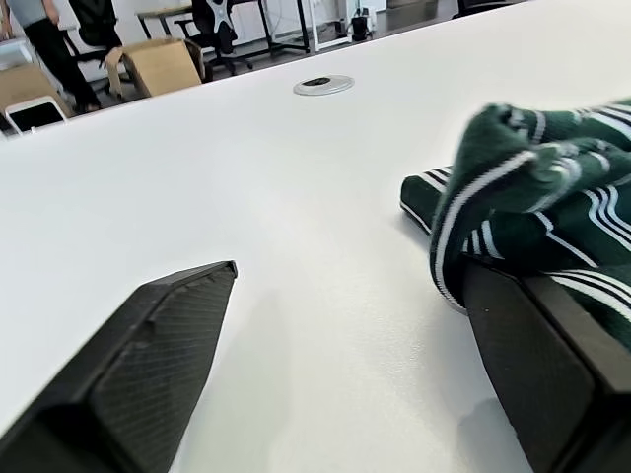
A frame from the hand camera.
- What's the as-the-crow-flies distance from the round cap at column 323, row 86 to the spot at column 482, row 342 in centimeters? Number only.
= 36.8
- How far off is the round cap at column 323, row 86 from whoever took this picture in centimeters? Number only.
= 36.7
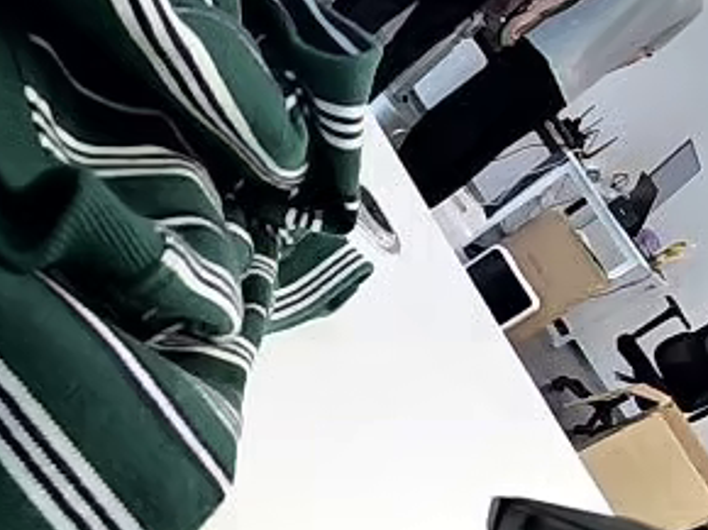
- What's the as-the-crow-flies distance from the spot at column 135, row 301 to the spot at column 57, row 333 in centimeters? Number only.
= 2.8
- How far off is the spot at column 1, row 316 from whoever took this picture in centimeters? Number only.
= 11.2
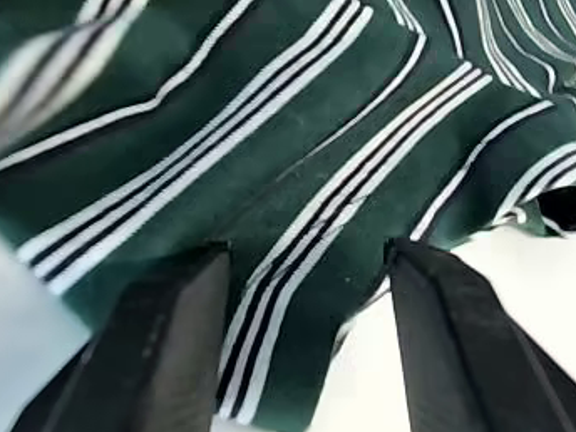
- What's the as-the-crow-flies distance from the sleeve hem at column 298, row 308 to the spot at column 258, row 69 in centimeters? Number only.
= 5.5
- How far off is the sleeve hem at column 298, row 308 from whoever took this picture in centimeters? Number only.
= 11.1
